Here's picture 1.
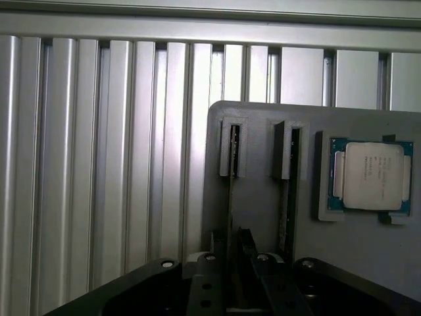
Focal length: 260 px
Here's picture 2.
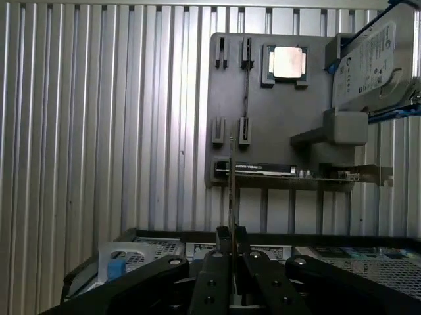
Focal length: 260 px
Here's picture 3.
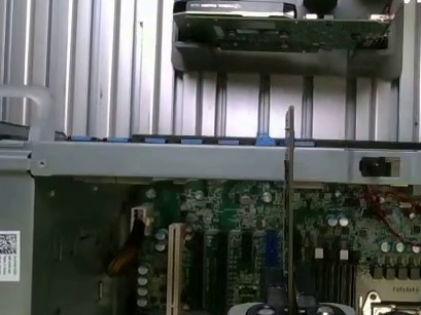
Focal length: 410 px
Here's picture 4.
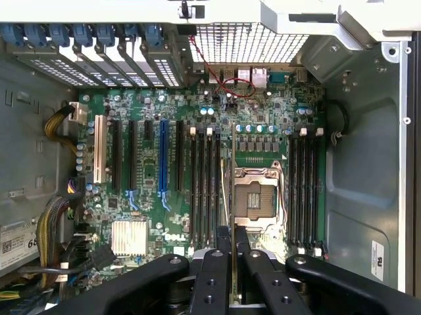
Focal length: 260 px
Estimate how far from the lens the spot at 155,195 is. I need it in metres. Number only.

0.335

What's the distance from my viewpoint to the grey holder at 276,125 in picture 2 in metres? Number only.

0.357

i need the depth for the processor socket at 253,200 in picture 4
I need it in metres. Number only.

0.329

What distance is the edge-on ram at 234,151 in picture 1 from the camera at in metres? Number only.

0.153

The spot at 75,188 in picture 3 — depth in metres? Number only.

0.258

